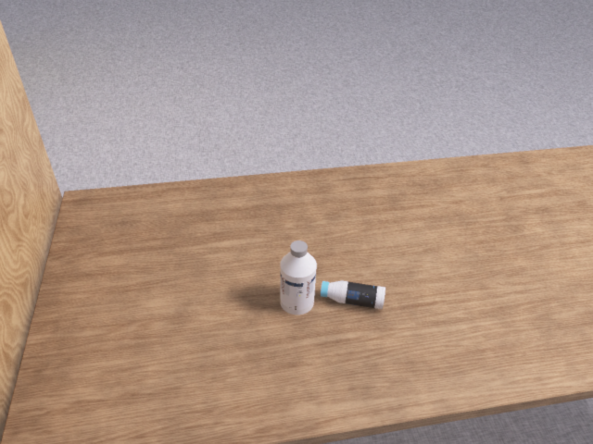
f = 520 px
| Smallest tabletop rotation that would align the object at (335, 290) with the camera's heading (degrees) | 81 |
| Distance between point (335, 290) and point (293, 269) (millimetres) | 117 |
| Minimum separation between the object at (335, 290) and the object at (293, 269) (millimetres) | 12 |
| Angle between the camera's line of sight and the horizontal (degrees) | 41 |
